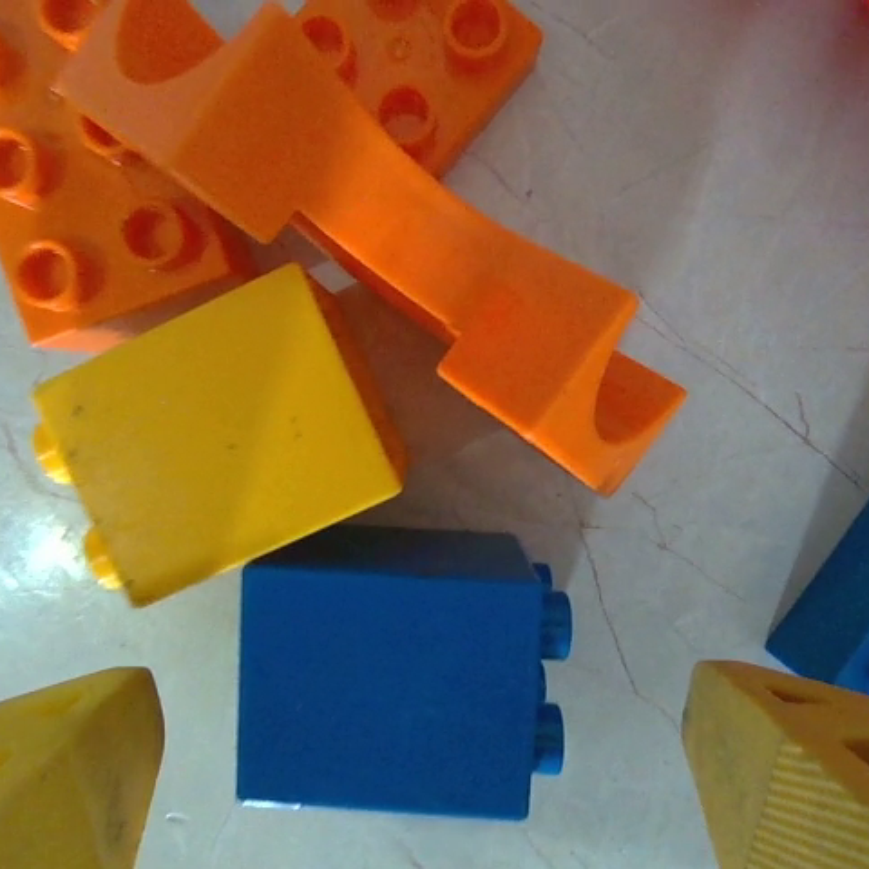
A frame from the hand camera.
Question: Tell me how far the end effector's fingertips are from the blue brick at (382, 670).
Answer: 0.8 cm

